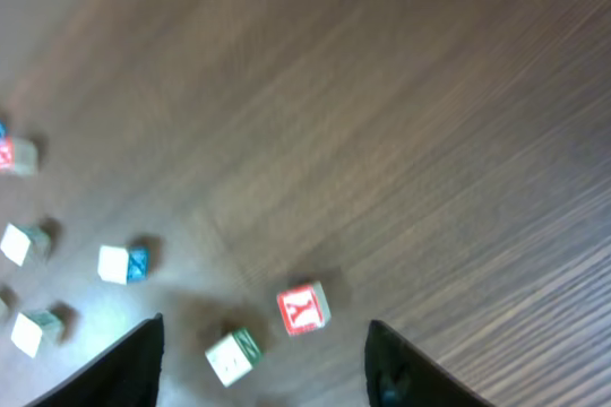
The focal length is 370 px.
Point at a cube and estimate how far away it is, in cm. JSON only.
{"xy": [234, 355], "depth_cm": 28.9}
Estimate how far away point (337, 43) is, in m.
0.312
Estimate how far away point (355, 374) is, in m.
0.286
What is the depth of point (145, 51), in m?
0.382
